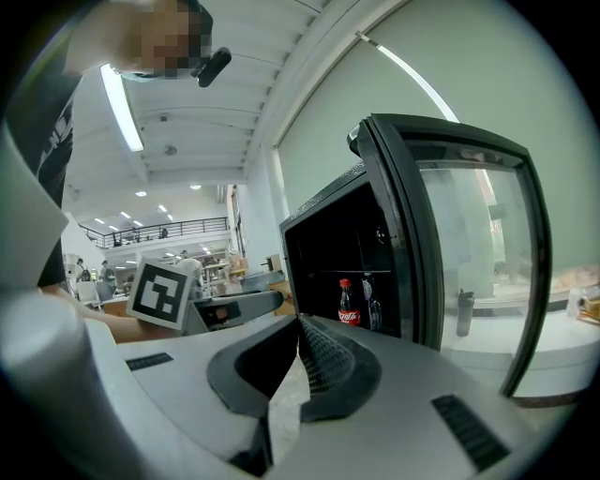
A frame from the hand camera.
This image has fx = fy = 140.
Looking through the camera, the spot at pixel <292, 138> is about 62 inches away.
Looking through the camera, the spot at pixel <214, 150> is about 78 inches away.
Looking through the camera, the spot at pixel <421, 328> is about 3 inches away.
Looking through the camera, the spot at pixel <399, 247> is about 4 inches away.
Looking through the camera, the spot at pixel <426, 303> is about 3 inches away.
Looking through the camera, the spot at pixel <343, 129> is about 37 inches away.
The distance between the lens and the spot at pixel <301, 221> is 14 inches.
